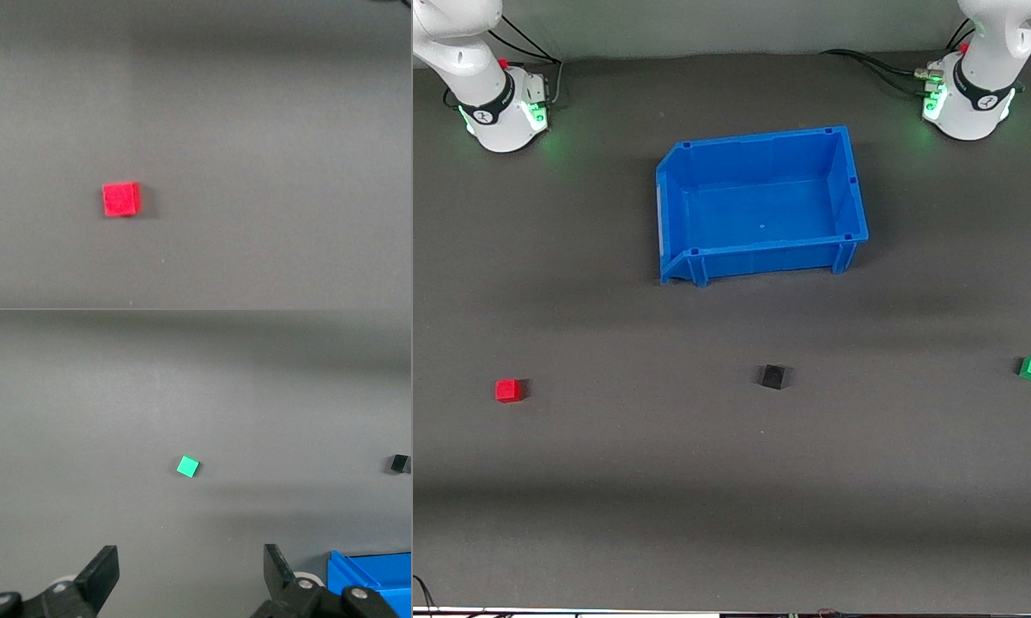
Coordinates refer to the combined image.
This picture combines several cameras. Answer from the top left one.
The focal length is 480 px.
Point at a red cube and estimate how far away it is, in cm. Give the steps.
Pixel: (120, 200)
Endpoints: (102, 201), (140, 198)
Apparent span = sqrt((140 - 102)**2 + (201 - 198)**2) = 38 px
Real span ~ 4.4 cm
Depth = focal length * real span / apparent span = 480 * 4.4 / 38 = 55.6 cm
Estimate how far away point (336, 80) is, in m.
0.559
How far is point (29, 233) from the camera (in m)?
0.594
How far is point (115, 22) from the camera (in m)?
0.560
